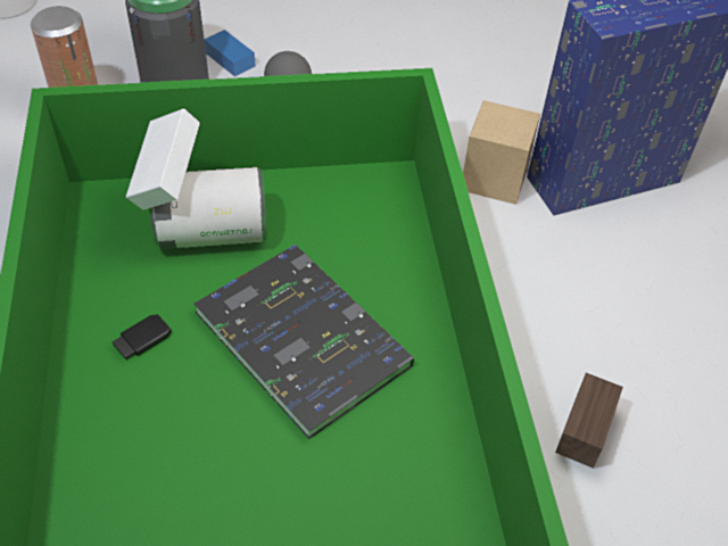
* **sensor-to-book at [304, 339] distance (inches):** 32.5
* **camera-to-box at [499, 151] distance (inches):** 36.4
* **spatial distance the spot at [212, 370] to the can at [63, 47] (inches):** 15.1
* **3D dist the block at [230, 52] to the box at [499, 151] (inches):** 14.7
* **distance camera to the spot at [389, 63] (inches):** 44.3
